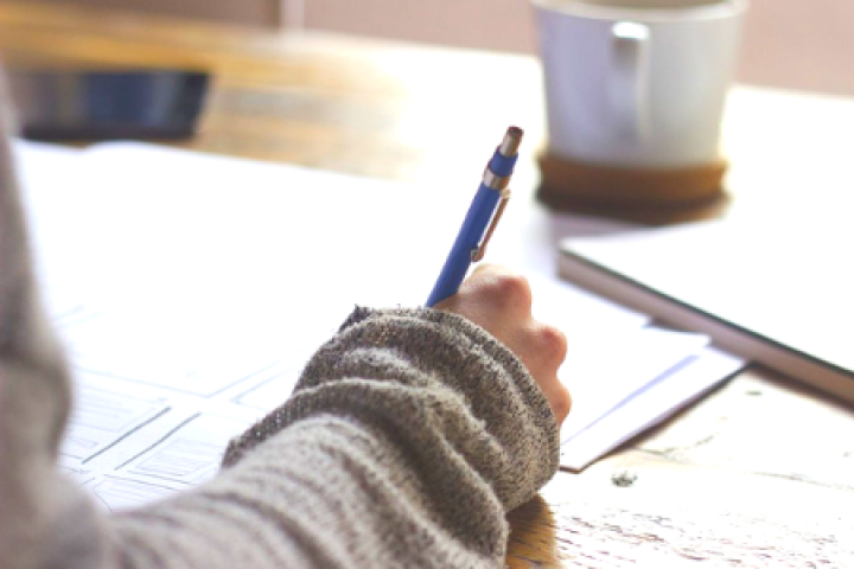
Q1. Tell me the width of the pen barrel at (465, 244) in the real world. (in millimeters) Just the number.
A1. 8

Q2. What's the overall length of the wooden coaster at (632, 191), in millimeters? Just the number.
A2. 98

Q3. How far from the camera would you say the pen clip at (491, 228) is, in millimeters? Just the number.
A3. 665

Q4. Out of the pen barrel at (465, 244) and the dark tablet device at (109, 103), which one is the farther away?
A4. dark tablet device

